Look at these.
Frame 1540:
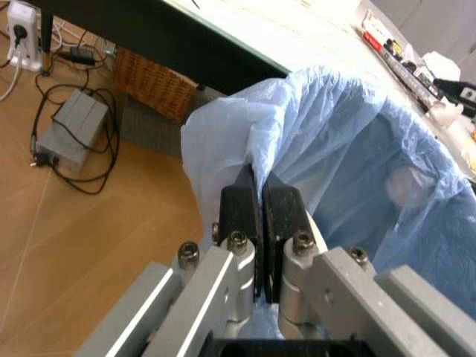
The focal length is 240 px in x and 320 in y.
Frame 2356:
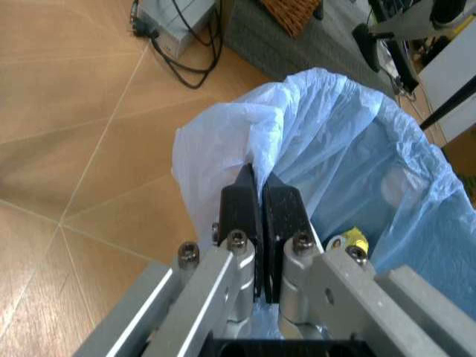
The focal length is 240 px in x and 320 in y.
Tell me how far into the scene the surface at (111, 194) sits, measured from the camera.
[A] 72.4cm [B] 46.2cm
B
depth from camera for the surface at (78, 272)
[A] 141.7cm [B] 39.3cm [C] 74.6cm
B
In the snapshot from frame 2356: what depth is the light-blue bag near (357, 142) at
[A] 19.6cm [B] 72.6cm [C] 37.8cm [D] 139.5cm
A
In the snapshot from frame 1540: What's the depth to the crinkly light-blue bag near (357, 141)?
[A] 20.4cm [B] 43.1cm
A
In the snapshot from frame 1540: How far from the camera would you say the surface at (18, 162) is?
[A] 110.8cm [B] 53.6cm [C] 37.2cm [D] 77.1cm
D
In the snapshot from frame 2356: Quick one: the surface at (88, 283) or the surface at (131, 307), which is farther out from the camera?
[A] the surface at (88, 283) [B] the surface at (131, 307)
A
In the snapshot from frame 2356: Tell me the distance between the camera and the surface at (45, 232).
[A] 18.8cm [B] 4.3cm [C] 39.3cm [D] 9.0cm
C
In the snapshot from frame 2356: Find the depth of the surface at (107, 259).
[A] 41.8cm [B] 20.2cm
A
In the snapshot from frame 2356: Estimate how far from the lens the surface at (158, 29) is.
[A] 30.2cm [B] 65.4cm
B
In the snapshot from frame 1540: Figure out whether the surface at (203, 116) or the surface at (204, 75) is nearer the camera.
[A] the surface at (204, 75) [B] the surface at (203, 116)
B
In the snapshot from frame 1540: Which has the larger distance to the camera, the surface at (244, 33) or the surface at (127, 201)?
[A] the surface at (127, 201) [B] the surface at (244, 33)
A
